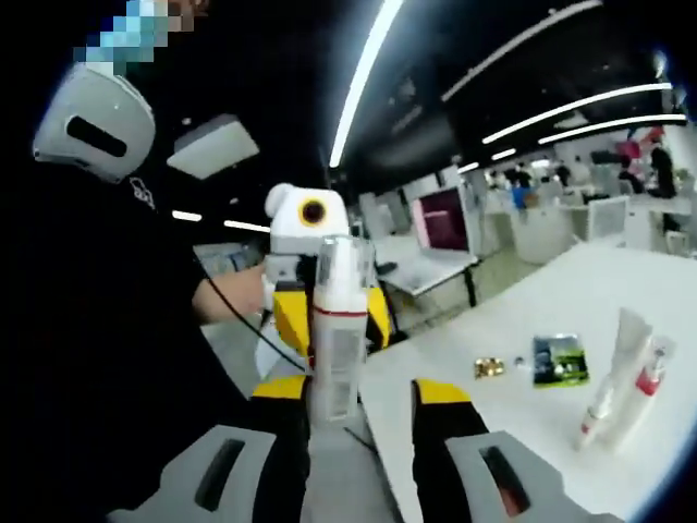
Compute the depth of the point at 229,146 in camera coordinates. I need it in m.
2.126 metres or so.

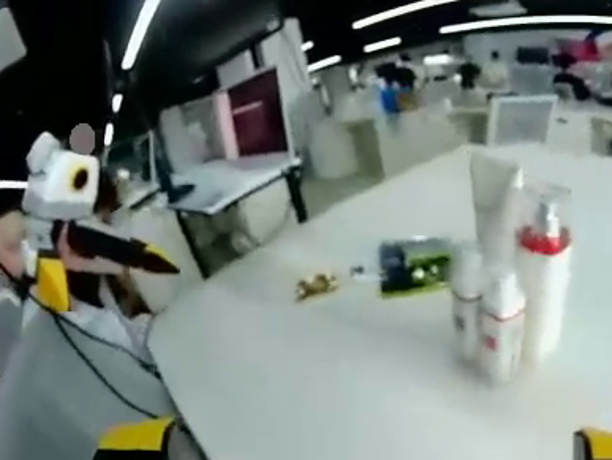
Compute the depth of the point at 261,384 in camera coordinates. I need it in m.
0.340 metres or so.

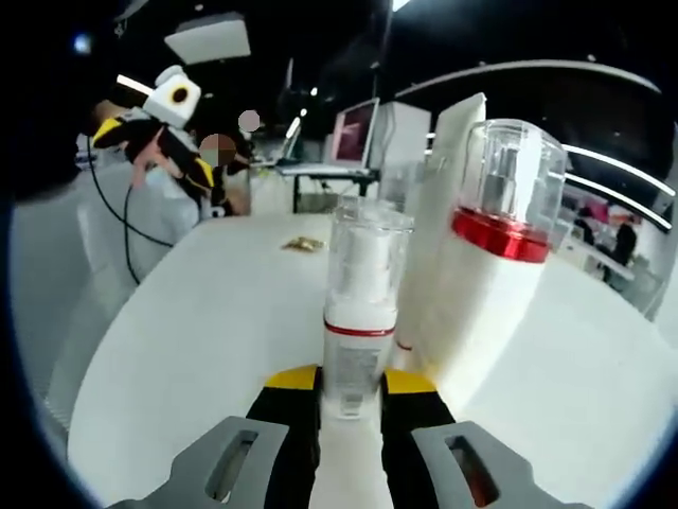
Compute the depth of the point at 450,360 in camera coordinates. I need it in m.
0.084 metres or so.

